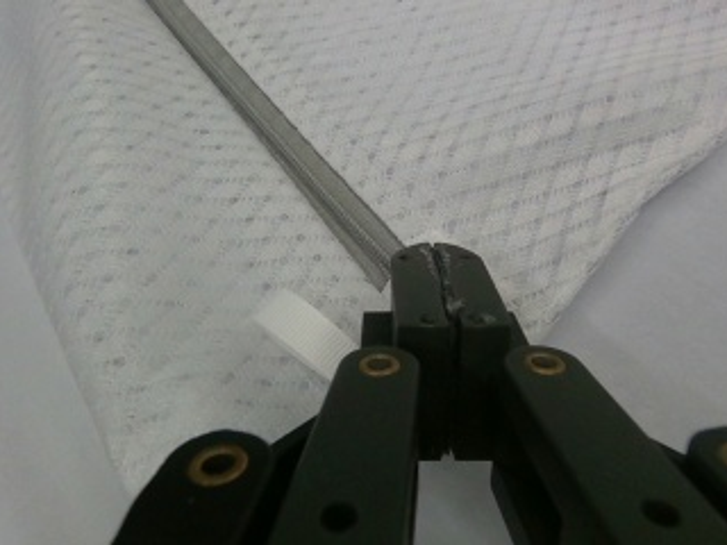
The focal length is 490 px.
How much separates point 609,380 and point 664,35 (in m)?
0.10

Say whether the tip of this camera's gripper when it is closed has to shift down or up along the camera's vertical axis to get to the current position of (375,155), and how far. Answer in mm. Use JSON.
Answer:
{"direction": "up", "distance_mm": 37}

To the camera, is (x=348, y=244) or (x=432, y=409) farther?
(x=348, y=244)

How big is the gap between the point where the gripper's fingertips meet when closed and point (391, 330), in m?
0.03

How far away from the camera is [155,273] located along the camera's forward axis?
0.385 feet

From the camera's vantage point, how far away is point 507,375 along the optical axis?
0.07m

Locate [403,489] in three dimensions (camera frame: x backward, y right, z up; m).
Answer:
(-0.049, 0.004, -0.022)

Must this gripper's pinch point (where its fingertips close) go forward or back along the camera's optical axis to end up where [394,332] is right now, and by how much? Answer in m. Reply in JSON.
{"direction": "back", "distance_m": 0.033}

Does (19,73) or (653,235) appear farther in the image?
(19,73)

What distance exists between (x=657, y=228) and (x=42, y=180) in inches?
6.30

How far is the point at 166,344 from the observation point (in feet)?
0.35

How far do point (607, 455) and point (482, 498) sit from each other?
0.05m

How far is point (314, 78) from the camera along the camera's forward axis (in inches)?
5.74

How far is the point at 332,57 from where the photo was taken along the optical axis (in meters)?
0.15

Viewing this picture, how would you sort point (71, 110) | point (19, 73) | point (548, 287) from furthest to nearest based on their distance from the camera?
point (19, 73), point (71, 110), point (548, 287)

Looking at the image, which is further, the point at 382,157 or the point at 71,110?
the point at 71,110

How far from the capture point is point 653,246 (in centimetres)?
11.0

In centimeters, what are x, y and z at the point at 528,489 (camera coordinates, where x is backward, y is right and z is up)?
(-6.6, 2.3, -3.0)

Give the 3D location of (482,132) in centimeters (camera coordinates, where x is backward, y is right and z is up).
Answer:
(-11.5, 2.8, 3.3)

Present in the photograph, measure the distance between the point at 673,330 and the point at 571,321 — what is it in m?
0.03

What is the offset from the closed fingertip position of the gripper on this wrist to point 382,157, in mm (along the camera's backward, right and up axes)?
(-10, -13, 37)

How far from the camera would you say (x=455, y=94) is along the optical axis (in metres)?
0.13

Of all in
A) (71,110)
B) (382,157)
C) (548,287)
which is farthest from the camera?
(71,110)

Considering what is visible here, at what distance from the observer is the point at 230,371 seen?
0.10 meters

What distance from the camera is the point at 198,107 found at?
5.94 inches

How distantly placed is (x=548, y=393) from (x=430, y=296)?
2.7 cm

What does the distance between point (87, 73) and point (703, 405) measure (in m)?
0.19
